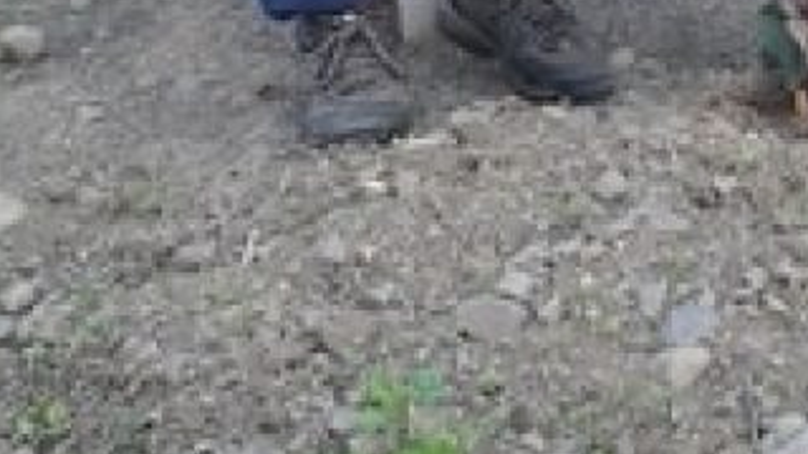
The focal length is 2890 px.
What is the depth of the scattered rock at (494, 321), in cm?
304.1
